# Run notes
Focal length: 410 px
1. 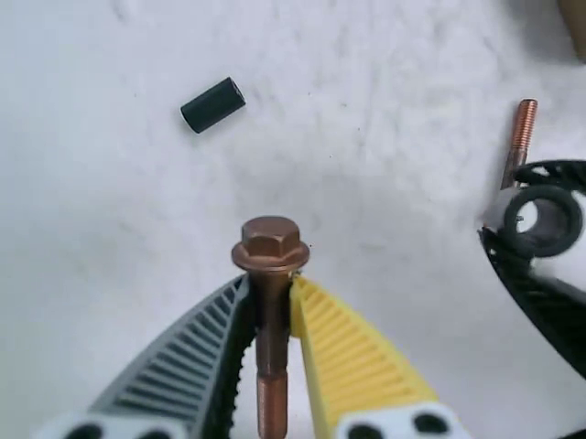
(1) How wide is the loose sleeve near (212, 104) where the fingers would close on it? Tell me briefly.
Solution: In reality, the loose sleeve near (212, 104) is 19mm wide.
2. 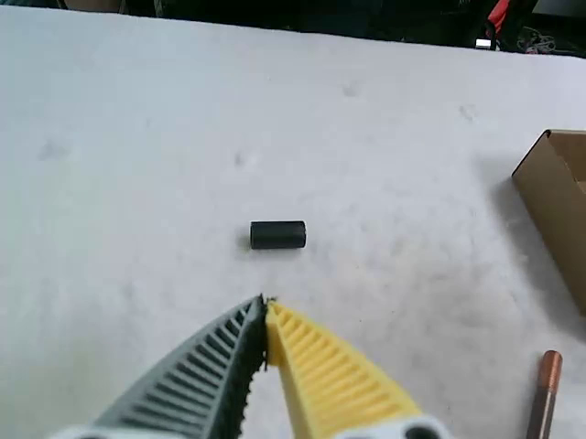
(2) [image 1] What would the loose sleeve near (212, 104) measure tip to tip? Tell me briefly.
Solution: The object referred to as the loose sleeve near (212, 104) is roughly 38mm long.
